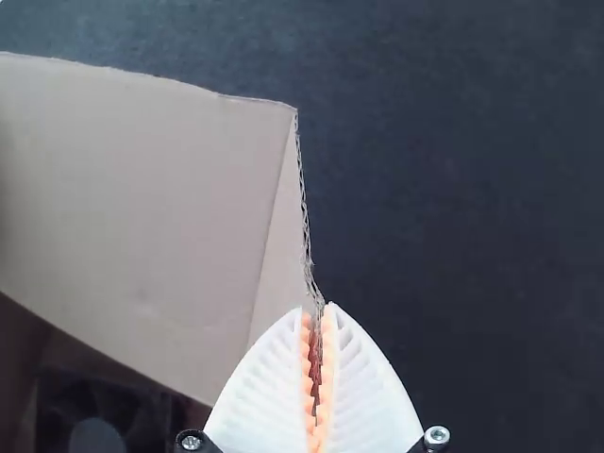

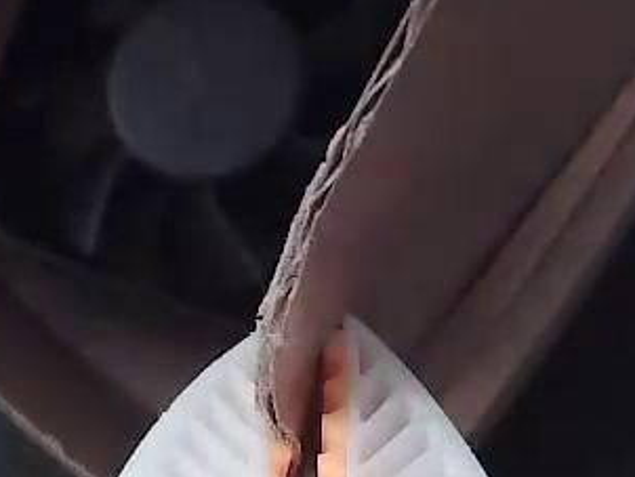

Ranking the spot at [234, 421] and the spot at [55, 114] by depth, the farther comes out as the spot at [55, 114].
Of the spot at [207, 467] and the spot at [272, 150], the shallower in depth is the spot at [207, 467].
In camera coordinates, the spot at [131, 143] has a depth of 25 centimetres.
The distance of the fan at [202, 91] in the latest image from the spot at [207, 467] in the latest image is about 13 centimetres.
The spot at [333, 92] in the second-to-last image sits 37 centimetres from the camera.
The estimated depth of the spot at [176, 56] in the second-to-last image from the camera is 40 centimetres.
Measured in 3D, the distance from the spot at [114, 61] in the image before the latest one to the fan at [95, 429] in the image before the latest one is 31 centimetres.
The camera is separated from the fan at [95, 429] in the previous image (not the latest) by 25 centimetres.
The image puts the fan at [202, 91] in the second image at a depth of 25 centimetres.
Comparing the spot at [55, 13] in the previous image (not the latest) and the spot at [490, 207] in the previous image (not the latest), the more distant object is the spot at [55, 13] in the previous image (not the latest).
